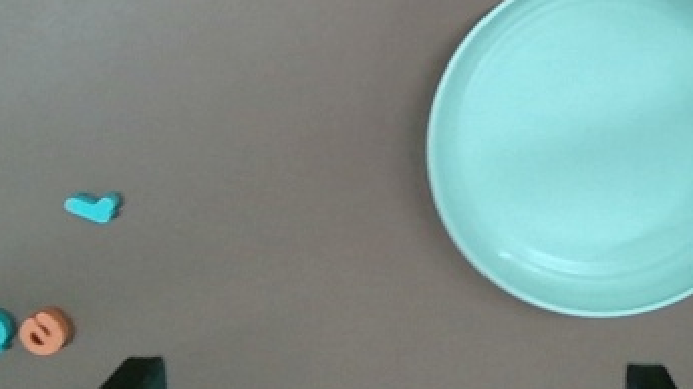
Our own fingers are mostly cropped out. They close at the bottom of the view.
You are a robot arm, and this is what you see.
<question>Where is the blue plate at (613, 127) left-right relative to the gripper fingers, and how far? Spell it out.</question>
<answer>right ten centimetres</answer>
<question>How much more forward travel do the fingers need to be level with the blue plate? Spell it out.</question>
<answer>twenty-eight centimetres</answer>
